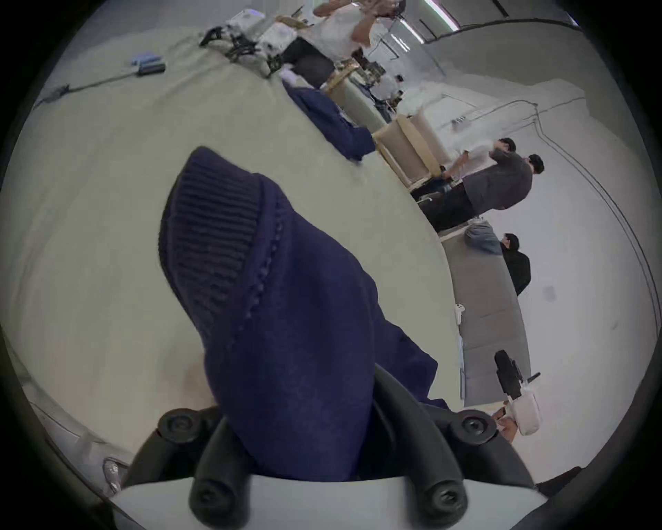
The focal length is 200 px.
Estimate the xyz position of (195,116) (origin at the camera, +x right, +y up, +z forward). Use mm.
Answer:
(-213, 235, 198)

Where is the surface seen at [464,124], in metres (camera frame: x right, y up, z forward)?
(2.545, 2.705, 2.524)

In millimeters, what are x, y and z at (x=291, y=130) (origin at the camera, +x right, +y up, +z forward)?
(-88, 298, 362)

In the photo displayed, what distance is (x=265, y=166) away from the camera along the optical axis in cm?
27.3

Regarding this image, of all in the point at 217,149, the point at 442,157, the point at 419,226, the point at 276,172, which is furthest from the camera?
the point at 442,157

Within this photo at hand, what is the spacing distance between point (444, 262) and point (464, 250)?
0.912 feet

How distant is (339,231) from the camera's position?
0.349 m

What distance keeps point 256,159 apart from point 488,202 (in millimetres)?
1920

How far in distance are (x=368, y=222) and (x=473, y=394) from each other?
1046 millimetres

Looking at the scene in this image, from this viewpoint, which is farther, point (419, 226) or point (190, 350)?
point (419, 226)

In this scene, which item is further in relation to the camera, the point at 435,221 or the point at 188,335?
the point at 435,221

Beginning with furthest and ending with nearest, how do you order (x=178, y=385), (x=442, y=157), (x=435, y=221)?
(x=435, y=221), (x=442, y=157), (x=178, y=385)

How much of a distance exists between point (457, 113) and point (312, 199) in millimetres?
5192

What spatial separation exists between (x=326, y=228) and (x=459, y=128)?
4.278 metres

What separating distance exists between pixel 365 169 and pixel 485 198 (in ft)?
4.932

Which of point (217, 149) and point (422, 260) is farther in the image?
point (422, 260)

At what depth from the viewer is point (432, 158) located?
1079 mm

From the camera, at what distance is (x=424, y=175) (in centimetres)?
124.2

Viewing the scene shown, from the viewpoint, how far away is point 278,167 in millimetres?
294

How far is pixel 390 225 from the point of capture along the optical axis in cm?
54.8

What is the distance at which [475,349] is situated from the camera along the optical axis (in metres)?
0.816

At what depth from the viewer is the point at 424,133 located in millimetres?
1002

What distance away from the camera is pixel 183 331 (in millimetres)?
136
